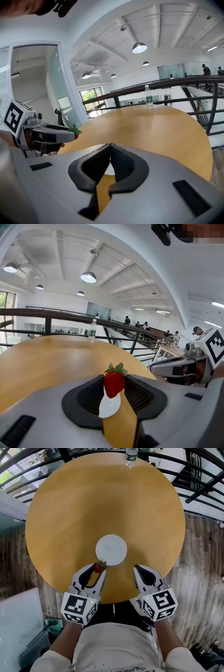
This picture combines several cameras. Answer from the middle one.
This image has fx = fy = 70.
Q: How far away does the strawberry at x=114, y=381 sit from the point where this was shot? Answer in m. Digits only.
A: 0.09
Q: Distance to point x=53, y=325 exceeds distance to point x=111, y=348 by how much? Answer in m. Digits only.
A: 3.90
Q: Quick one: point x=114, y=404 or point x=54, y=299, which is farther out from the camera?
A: point x=54, y=299
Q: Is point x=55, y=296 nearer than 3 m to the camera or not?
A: No
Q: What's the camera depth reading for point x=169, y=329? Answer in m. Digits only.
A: 5.15
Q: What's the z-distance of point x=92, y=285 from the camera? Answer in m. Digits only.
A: 5.37
